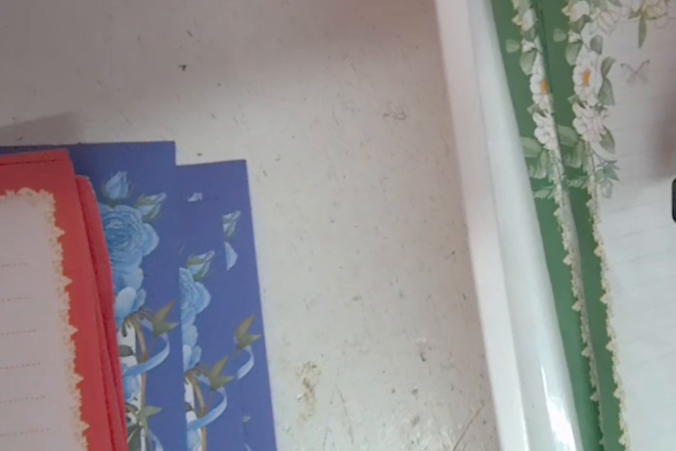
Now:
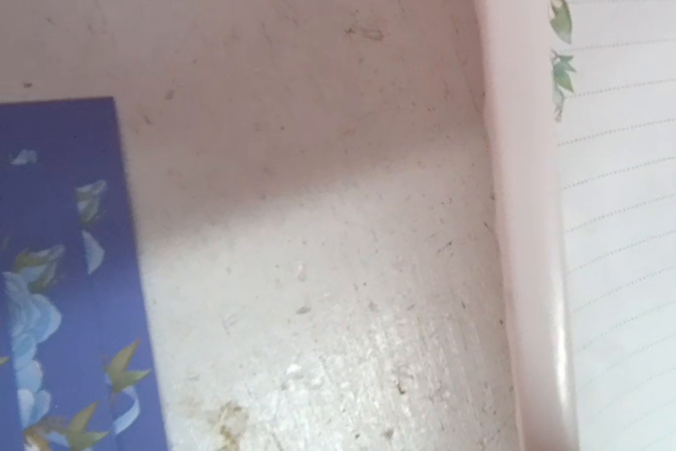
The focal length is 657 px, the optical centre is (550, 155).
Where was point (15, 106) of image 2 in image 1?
[191, 166]
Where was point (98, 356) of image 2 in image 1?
[230, 324]
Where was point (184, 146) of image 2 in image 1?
[285, 189]
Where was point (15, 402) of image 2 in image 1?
[180, 353]
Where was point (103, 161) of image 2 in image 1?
[239, 199]
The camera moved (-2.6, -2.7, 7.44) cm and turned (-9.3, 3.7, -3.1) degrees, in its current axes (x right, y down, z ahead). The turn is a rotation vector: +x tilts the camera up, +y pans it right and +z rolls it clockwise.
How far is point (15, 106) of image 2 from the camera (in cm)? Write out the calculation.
In image 1: (191, 166)
Lens distortion: small
With the camera's turn undone = (191, 166) rotated by (9.3, -3.7, 3.1) degrees = (131, 35)
Shift in x = 131 - 15 = 116 px
Pixels from centre = 131 - 550 = -419 px
Depth = (focal length · move right - pixels from centre · move ahead) / shift = (657 · (-2.6) - (-419) · 7.44) / 116 = (-1708.2 - (-3117.36)) / 116 = 1409.16 / 116 = 12.1 cm
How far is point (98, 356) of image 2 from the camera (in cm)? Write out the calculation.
In image 1: (230, 324)
Lens distortion: small, but non-square pixels can throw off triangulation
Depth ≈ 13.1 cm
